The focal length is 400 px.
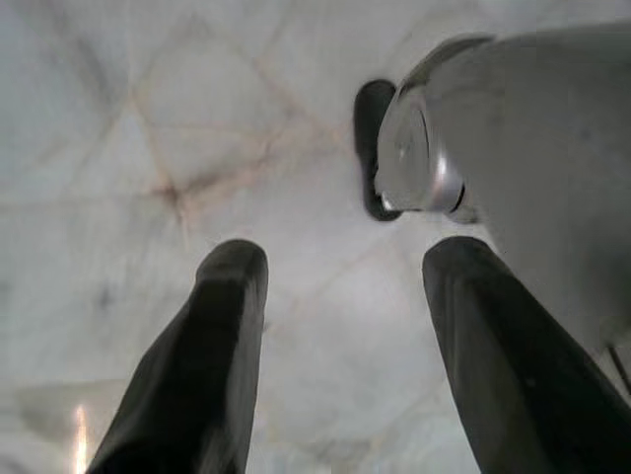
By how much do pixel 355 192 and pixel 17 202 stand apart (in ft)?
1.674

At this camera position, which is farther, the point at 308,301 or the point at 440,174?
the point at 308,301

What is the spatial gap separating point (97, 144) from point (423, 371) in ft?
2.039

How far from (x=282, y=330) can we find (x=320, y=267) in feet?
0.412

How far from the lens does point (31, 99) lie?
1.821 ft

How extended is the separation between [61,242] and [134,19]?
34.8 centimetres

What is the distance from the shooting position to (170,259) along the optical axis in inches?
24.46

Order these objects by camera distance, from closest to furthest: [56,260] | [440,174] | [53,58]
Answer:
1. [440,174]
2. [53,58]
3. [56,260]

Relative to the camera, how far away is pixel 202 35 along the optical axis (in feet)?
1.737

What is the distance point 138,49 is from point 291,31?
208 millimetres

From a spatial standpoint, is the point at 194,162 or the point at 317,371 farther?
the point at 317,371

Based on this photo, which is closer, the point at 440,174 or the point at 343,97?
the point at 440,174

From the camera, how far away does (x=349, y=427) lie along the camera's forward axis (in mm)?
707

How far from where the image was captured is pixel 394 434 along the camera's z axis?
0.713 metres

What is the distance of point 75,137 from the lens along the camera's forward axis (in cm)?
57.0

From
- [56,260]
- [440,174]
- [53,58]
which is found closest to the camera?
[440,174]

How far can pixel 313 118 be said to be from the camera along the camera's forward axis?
1.826 feet

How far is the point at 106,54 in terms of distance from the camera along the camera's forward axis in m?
0.537

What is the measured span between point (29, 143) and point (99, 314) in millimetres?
281

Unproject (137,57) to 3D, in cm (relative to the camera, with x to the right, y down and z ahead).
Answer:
(-24.9, -24.1, 53.8)

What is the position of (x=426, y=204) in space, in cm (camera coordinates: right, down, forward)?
(7.0, -2.1, 26.7)

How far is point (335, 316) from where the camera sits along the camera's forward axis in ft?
2.093

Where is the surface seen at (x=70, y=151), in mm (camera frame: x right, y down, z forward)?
(-364, -122, 576)
